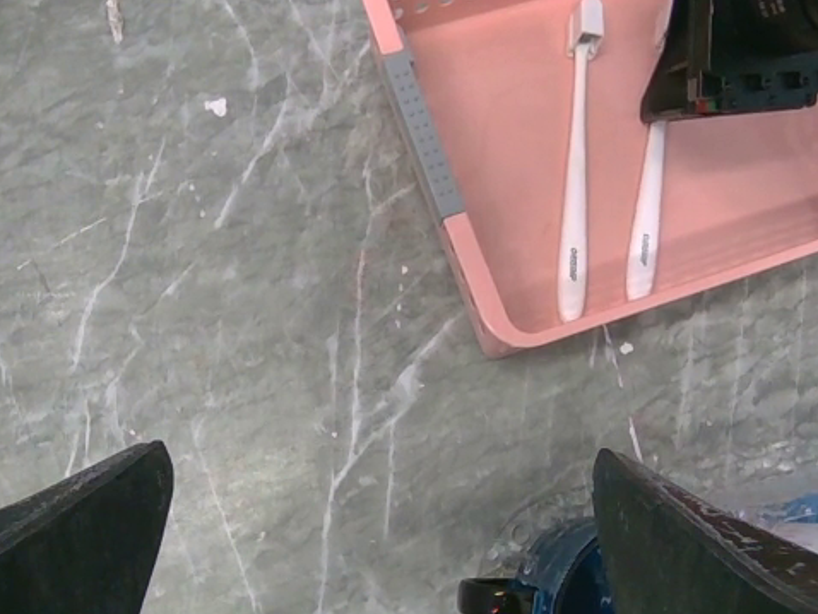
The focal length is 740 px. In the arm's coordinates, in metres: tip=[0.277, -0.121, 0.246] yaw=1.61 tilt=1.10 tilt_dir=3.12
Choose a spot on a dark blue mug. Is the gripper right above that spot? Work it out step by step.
Dark blue mug: pixel (553, 599)
Going straight down, the gripper lands at: (343, 504)
Gap right in the image: about 0.081 m
Gap up in the image: about -0.039 m
Image right, in the arm's axes = (cos(yaw), sin(yaw)) = (cos(1.61), sin(1.61)) = (-0.039, 0.999)
Image up, in the arm's axes = (-sin(yaw), cos(yaw)) = (-0.999, -0.039)
Move = gap right * image right + gap up * image up = 0.081 * (-0.039, 0.999) + (-0.039) * (-0.999, -0.039) = (0.036, 0.082) m
Target = tip + move = (0.277, -0.121) + (0.036, 0.082) = (0.313, -0.039) m
Length of the move = sqrt(0.036^2 + 0.082^2) = 0.090 m
Lined up (within 0.02 m)? 0.090 >= 0.02, so no
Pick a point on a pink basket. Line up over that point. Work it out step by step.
Pink basket: pixel (786, 183)
Going straight down, the gripper lands at: (343, 504)
Gap right in the image: about 0.249 m
Gap up in the image: about 0.184 m
Image right, in the arm's axes = (cos(yaw), sin(yaw)) = (cos(1.61), sin(1.61)) = (-0.039, 0.999)
Image up, in the arm's axes = (-sin(yaw), cos(yaw)) = (-0.999, -0.039)
Move = gap right * image right + gap up * image up = 0.249 * (-0.039, 0.999) + 0.184 * (-0.999, -0.039) = (-0.194, 0.242) m
Target = tip + move = (0.277, -0.121) + (-0.194, 0.242) = (0.083, 0.121) m
Length of the move = sqrt((-0.194)^2 + 0.242^2) = 0.310 m
Lined up before the move (within 0.02 m)? 0.310 >= 0.02, so no
